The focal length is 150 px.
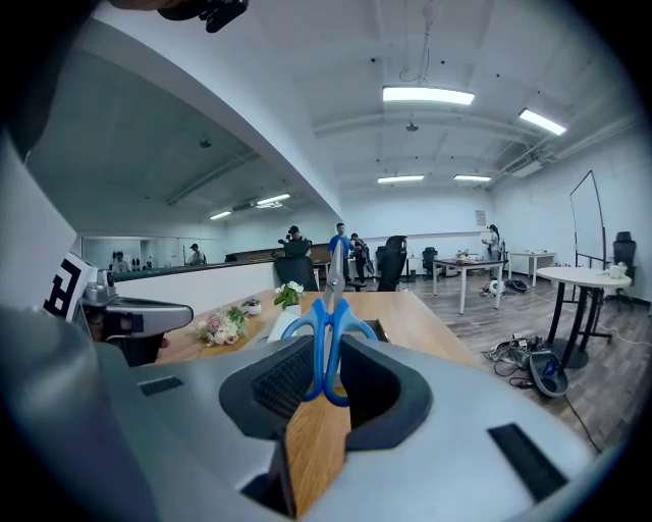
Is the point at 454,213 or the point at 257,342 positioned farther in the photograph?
the point at 454,213

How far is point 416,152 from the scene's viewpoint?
10.392 ft

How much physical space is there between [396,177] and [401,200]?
1374 millimetres

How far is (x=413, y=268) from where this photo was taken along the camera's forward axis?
4707mm

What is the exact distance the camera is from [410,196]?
464.1 centimetres

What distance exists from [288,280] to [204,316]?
753 mm

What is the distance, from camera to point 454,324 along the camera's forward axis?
1621mm

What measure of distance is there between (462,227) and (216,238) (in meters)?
9.453

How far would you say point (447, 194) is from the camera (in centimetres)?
421.1

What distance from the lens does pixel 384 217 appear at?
495.7 centimetres

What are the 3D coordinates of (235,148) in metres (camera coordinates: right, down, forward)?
(-1.986, -2.431, 2.612)

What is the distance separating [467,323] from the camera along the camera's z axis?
1556mm

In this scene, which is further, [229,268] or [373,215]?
[373,215]

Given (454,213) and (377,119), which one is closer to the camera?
(377,119)

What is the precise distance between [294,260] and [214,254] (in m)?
6.284

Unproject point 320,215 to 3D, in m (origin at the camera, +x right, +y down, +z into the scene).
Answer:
(-0.267, -1.633, 5.450)

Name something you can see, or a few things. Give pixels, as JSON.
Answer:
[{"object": "scissors", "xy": [329, 331]}]

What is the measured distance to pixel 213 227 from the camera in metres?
5.782
